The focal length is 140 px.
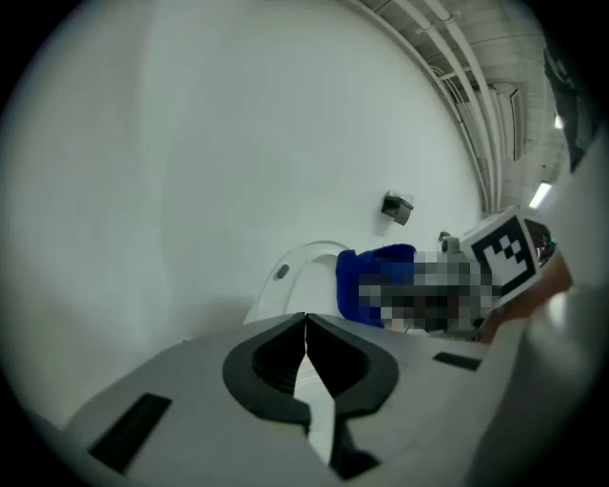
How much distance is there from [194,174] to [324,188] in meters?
0.531

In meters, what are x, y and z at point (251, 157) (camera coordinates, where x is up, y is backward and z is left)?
(0.327, -0.481, 0.202)

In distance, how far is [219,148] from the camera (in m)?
0.427

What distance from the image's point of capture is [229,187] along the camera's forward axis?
0.489 meters

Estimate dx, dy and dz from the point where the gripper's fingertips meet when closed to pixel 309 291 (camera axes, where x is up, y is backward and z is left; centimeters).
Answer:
(-9.0, -30.4, -0.6)

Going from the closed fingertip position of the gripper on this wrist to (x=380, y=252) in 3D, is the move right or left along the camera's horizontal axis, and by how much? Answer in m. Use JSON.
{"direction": "right", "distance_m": 0.082}

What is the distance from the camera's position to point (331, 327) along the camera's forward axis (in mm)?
80

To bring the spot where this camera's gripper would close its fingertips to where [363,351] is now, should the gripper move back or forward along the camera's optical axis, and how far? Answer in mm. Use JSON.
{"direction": "back", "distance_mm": 54}

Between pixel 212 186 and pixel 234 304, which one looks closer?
pixel 212 186

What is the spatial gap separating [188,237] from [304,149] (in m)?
0.589

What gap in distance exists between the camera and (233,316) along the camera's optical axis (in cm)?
64.4

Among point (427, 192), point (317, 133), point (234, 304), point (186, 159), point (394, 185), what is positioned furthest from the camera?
point (427, 192)

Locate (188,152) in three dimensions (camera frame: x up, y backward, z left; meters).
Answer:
(0.332, -0.388, 0.424)

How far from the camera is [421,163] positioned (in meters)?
0.810

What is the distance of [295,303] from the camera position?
1.305 feet

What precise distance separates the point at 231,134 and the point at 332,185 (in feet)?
1.536

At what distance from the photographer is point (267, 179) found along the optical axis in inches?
20.83

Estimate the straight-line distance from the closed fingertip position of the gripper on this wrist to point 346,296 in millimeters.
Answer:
69

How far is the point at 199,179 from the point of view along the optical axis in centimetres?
43.7

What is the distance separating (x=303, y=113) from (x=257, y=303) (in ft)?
2.375

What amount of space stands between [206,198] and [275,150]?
32.4 centimetres

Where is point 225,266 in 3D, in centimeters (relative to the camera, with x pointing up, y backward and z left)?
(-10.1, -56.6, 34.2)

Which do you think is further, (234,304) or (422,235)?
(422,235)

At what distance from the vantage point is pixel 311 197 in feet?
2.013

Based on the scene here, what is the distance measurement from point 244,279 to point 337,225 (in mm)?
510

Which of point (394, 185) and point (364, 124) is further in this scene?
point (394, 185)

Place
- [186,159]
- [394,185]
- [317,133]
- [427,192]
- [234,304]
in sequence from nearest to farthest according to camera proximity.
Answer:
[186,159] → [317,133] → [234,304] → [394,185] → [427,192]
